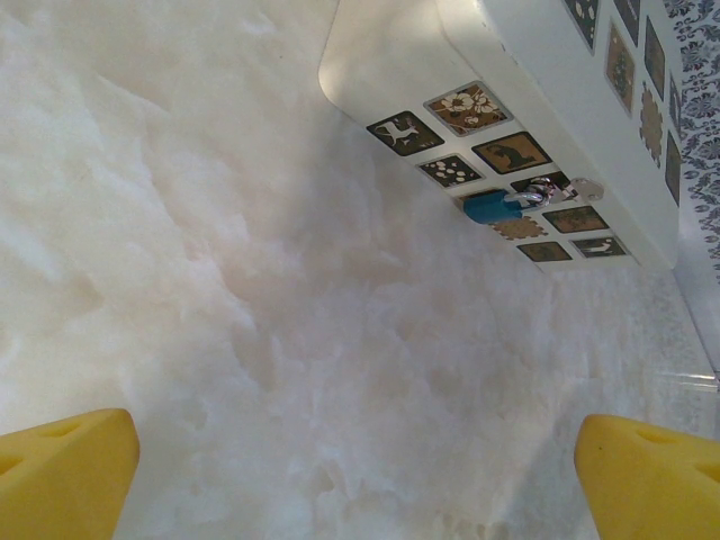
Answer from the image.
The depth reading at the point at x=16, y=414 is 12.1 cm.
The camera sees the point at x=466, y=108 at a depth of 18.6 cm.
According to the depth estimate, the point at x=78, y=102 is 13.6 cm from the camera.
